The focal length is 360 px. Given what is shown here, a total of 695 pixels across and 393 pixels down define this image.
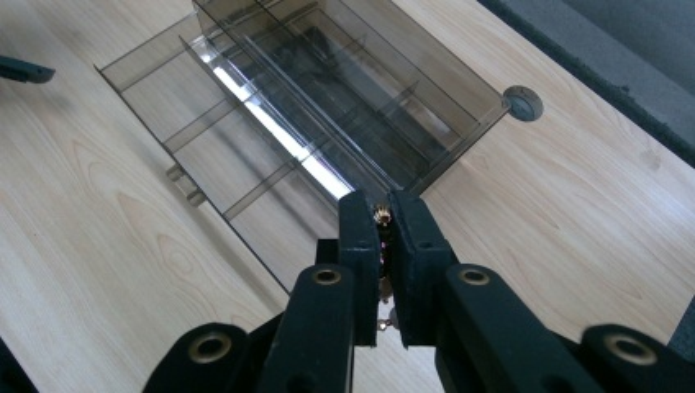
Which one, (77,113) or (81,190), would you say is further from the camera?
(77,113)

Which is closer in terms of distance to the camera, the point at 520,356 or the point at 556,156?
the point at 520,356

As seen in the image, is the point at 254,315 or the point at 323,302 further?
the point at 254,315

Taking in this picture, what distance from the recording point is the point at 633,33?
4.230 feet

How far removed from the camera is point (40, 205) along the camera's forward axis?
0.31 meters

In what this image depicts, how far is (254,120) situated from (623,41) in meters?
1.50

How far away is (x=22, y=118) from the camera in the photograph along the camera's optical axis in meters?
0.34

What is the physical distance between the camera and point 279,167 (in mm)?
346

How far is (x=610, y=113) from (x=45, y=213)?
1.947 feet

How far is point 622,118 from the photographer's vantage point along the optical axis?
16.27 inches

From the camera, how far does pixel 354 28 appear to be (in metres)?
0.35

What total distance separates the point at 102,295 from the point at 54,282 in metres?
0.04

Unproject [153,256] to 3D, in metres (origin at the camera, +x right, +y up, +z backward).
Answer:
(-0.166, -0.051, -0.305)

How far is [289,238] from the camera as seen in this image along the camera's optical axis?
1.059 feet

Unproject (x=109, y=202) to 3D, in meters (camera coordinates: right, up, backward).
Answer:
(-0.213, -0.004, -0.317)

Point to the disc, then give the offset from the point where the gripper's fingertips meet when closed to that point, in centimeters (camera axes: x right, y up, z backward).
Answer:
(523, 103), offset (19.5, 11.5, -29.4)

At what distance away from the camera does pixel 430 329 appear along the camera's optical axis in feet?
0.27

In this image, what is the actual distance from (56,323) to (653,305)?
1.735 feet
